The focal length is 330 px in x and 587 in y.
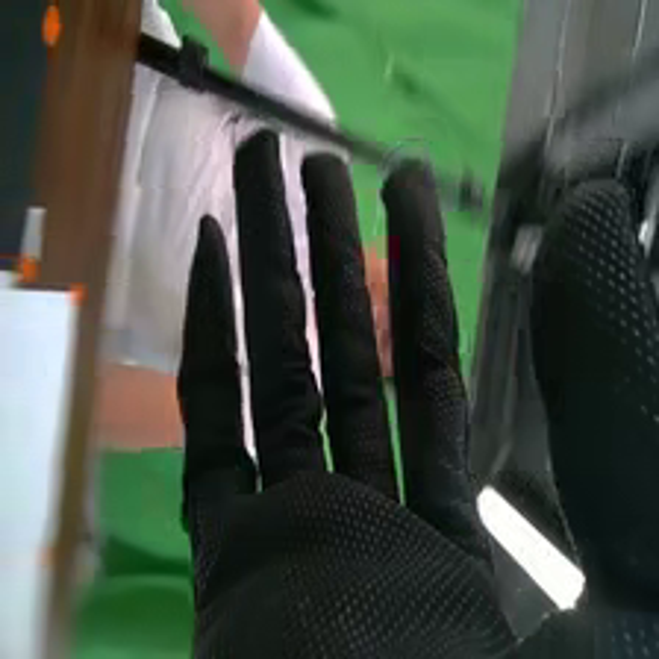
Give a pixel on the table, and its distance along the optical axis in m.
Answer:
[89,163], 0.333 m

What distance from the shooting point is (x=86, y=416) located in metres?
0.38

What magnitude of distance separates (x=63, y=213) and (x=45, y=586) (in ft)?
0.73

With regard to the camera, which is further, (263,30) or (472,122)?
(472,122)

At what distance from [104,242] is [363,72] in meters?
1.20

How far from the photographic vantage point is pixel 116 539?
128.0 centimetres

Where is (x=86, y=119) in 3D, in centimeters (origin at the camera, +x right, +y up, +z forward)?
(-23.9, 11.4, 32.0)

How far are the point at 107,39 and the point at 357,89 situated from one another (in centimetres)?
115.7

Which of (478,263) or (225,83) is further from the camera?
(478,263)

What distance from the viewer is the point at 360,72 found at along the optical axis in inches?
54.17

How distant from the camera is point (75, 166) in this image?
312mm

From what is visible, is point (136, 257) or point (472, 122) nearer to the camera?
point (136, 257)

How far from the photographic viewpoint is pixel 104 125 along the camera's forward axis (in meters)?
0.35

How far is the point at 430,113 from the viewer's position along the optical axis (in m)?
1.44

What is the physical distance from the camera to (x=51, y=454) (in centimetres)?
33.0

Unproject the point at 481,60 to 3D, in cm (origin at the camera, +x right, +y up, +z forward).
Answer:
(66.7, 67.6, 148.7)

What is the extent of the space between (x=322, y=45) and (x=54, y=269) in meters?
1.23

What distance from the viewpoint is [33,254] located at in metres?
0.28
